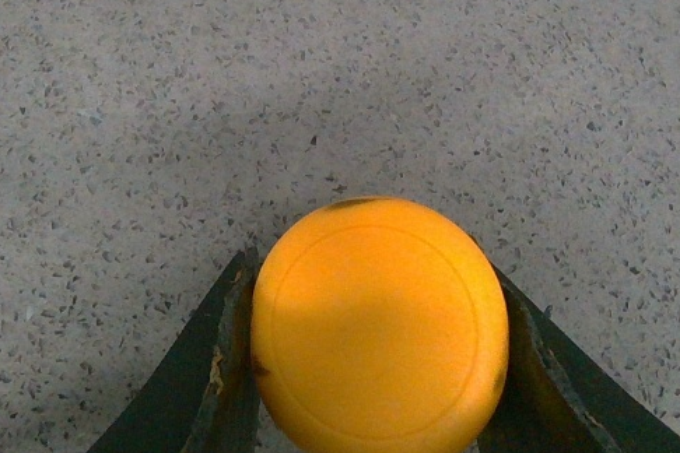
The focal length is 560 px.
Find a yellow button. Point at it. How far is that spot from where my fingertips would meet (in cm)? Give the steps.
Where the fingertips would meet: at (347, 262), depth ~ 10.2 cm
Yellow button: at (381, 315), depth ~ 7.8 cm
Forward = object depth - fingertip depth = 7.8 - 10.2 = -2.4 cm
Right of the fingertips ~ 0.3 cm
Down from the fingertips ~ 0.2 cm
Distance = sqrt(forward**2 + right**2 + down**2) = sqrt((-2.4)**2 + 0.3**2 + 0.2**2) = 2.4 cm
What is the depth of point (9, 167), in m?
0.15
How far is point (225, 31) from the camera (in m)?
0.17
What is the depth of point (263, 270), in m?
0.09
